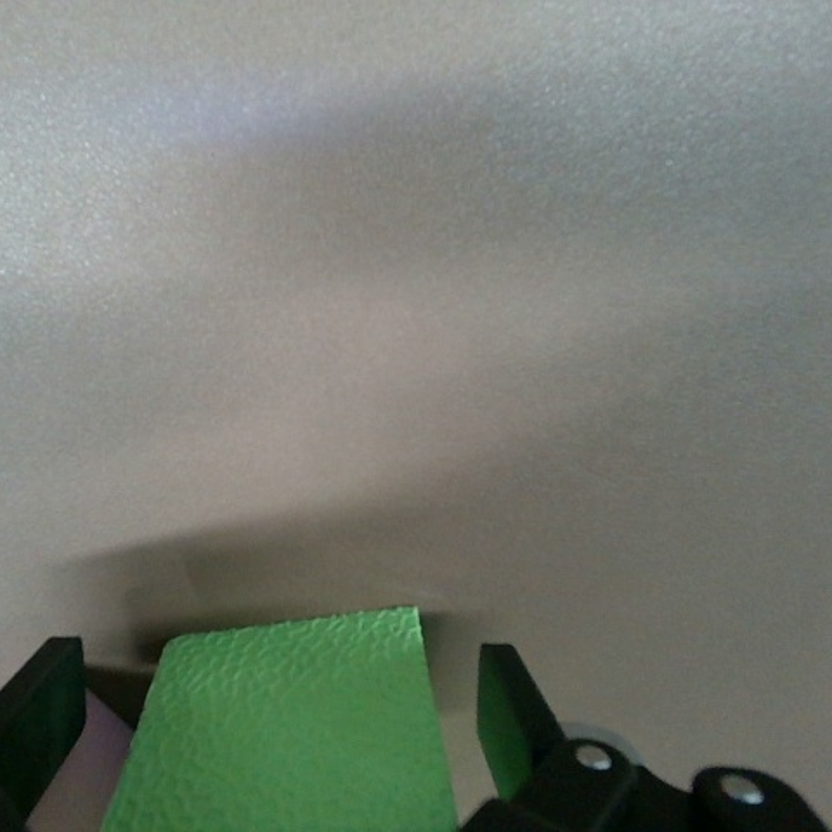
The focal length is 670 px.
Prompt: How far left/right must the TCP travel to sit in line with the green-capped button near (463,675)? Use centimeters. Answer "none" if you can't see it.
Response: none

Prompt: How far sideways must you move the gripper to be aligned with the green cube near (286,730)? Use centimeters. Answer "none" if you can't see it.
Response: 0.3 cm right.

